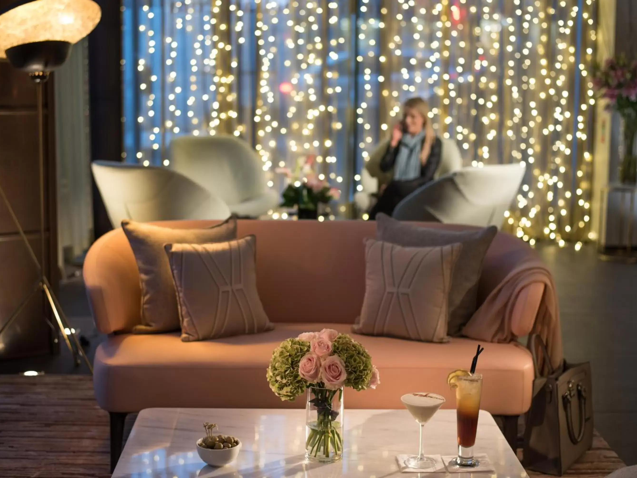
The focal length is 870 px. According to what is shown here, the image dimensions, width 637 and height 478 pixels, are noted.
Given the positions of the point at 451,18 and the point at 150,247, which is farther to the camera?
the point at 451,18

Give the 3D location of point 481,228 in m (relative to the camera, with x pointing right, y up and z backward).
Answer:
(0.63, 0.04, -3.36)

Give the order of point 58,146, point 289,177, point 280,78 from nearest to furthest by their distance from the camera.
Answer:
point 289,177
point 58,146
point 280,78

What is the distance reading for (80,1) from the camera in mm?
3730

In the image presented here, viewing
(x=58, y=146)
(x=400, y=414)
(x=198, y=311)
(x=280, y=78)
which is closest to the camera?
(x=400, y=414)

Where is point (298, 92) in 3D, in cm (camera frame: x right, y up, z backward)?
(-18, 134, -793)

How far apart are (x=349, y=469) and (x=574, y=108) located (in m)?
6.58

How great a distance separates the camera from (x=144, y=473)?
6.78ft

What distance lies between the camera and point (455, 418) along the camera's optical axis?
8.13 feet

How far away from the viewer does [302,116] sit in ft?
26.1

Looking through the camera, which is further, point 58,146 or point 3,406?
point 58,146

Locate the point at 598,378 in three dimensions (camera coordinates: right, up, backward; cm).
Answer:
(131, -65, -406)

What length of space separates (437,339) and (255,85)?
17.1 ft

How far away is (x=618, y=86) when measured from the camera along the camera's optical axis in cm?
703

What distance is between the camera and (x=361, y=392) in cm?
288

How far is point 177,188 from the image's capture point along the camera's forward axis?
204 inches

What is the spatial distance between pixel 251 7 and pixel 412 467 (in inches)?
249

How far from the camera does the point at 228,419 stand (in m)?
2.40

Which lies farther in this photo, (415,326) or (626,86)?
(626,86)

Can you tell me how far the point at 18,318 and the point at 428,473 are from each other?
2.70 meters

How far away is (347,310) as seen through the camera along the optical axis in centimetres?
347

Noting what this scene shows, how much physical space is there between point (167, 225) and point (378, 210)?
276cm

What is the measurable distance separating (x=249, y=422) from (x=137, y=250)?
1026 millimetres
